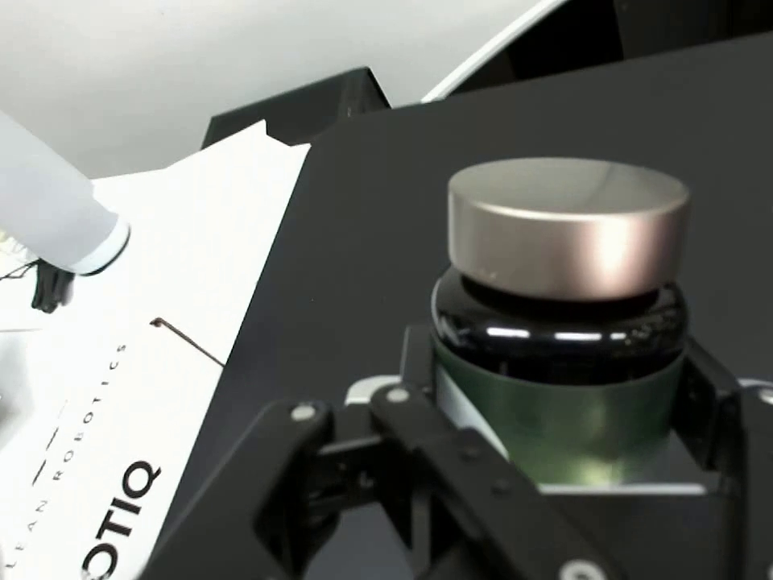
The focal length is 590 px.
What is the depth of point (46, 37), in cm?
136.9
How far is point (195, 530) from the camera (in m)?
0.09
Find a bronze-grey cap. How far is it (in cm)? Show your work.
Position in the image: (564, 224)
Edge pixels: (448, 221), (684, 237)
Size in pixels = √((684 − 448)² + (237 − 221)²) = 237 px
Actual size ≈ 5.3 cm
Distance = focal length × actual size ÷ size in pixels = 590 × 5.3 ÷ 237 = 13.2 cm
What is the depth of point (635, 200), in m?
0.13
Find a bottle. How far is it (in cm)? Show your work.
Position in the image: (561, 312)
Edge pixels: (431, 319), (687, 322)
Size in pixels = √((687 − 431)² + (322 − 319)²) = 256 px
Actual size ≈ 5.9 cm
Distance = focal length × actual size ÷ size in pixels = 590 × 5.9 ÷ 256 = 13.6 cm
